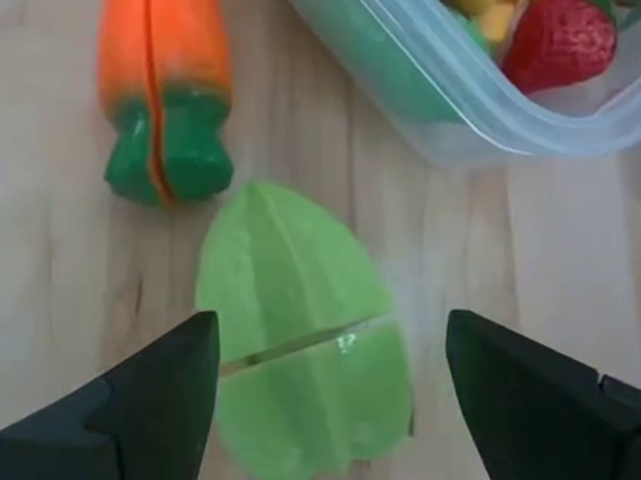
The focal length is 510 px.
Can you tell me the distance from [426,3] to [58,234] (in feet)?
0.396

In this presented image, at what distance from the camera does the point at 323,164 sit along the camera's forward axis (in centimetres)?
17.0

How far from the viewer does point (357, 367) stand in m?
0.124

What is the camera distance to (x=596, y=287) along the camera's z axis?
0.179 metres

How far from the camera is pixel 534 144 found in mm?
108

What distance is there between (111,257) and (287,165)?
0.063 metres

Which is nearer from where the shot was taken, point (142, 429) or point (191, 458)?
point (142, 429)

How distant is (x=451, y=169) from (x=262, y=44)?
78mm

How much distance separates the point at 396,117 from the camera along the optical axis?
0.167 metres

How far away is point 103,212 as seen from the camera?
0.505 feet

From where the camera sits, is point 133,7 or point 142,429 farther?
point 133,7

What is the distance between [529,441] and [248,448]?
68mm

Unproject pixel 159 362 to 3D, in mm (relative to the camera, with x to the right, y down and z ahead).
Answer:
(-25, 19, 77)

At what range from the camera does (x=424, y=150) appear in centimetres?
17.1

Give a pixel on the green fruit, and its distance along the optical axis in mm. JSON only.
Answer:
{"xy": [304, 334], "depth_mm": 120}

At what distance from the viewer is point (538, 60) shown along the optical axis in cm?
17.2

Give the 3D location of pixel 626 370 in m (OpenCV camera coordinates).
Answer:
(0.101, 0.043, 0.174)

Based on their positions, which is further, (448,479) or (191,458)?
(448,479)
